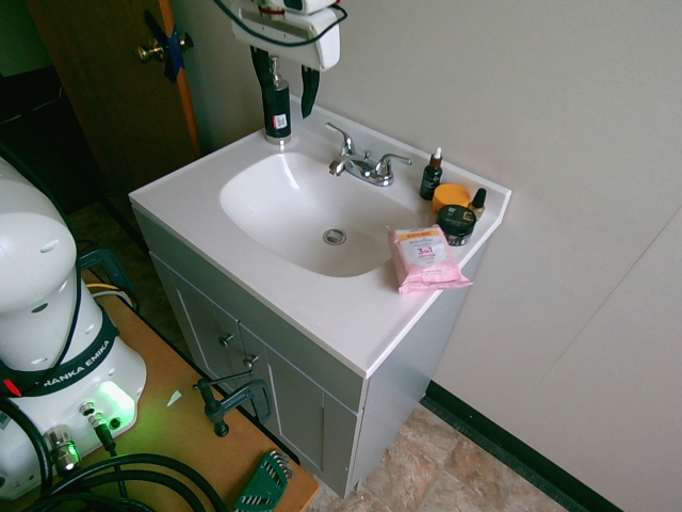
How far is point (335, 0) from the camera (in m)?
0.570
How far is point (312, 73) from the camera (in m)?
0.636
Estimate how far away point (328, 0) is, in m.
0.560
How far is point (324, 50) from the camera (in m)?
0.583
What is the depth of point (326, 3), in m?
0.559
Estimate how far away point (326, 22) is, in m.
0.571
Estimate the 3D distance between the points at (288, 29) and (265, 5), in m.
0.044
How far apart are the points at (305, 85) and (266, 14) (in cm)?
10.9
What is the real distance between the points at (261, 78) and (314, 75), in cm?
11.3
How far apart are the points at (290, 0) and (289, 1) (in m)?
0.002
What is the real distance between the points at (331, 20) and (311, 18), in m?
0.033
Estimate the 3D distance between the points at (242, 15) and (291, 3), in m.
0.132
